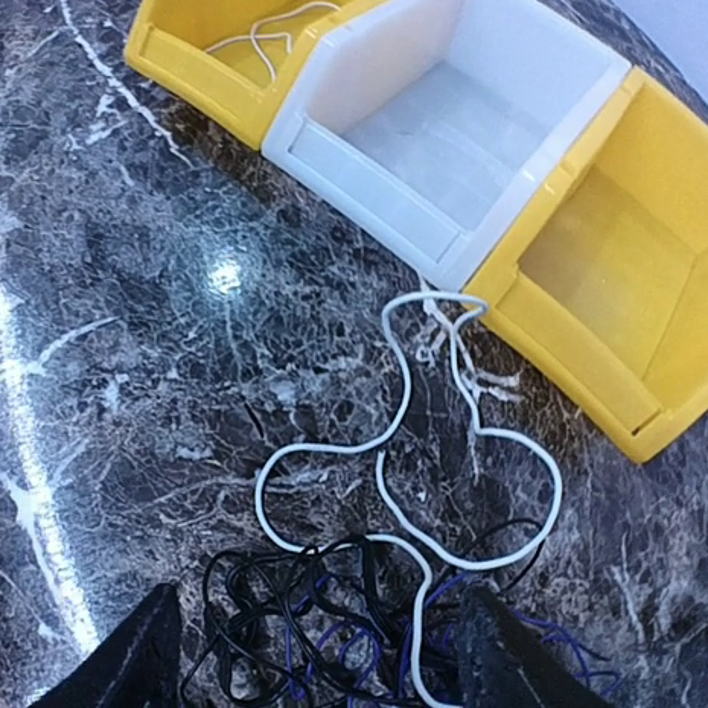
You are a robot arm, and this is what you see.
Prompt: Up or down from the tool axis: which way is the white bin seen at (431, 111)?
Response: Up

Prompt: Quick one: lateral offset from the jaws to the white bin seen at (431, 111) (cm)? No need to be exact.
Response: 7 cm to the right

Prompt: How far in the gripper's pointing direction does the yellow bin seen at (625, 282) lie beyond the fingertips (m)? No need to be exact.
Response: Around 0.20 m

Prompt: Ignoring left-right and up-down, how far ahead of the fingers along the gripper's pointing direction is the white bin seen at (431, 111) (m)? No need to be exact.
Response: Around 0.27 m

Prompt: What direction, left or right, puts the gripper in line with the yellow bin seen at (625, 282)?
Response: Right

